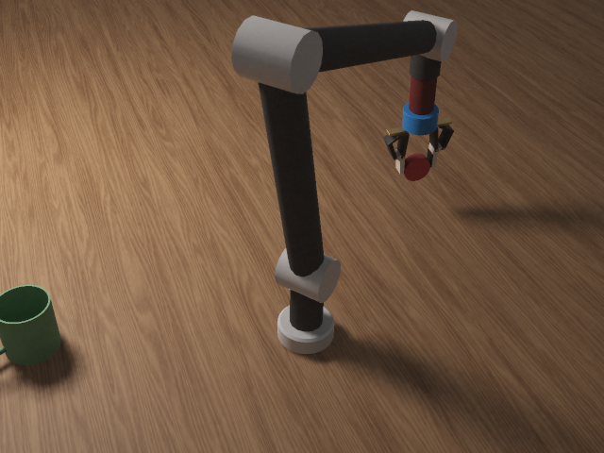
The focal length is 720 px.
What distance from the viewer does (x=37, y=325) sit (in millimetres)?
1092

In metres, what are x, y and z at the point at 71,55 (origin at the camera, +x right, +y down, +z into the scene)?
(-0.657, -0.488, 2.037)

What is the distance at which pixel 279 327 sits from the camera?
1.16 meters

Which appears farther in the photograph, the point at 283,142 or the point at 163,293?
the point at 163,293

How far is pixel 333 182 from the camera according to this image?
155.7 cm

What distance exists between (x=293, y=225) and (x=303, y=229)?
0.055 ft

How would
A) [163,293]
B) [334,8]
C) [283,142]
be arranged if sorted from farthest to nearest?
[334,8] → [163,293] → [283,142]

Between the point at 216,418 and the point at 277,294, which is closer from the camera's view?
the point at 216,418

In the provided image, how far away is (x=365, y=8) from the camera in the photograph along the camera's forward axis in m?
2.38

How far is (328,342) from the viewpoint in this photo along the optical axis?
1167 millimetres

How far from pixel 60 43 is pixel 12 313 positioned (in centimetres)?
118.4

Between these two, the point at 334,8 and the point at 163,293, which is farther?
the point at 334,8

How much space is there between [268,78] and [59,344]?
625 millimetres

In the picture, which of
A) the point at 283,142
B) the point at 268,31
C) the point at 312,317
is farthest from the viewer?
the point at 312,317

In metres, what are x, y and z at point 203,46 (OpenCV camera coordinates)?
(-0.290, -0.529, 2.106)

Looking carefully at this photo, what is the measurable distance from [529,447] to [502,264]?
408 millimetres

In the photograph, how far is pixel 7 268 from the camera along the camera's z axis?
1.31 meters

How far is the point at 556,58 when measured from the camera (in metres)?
2.10

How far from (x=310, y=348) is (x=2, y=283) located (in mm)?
570

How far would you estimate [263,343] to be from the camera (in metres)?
1.18

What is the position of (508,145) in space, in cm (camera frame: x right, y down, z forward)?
(48.9, -19.2, 169.9)

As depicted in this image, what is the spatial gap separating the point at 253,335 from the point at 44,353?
331 millimetres

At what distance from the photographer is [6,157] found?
160.6cm
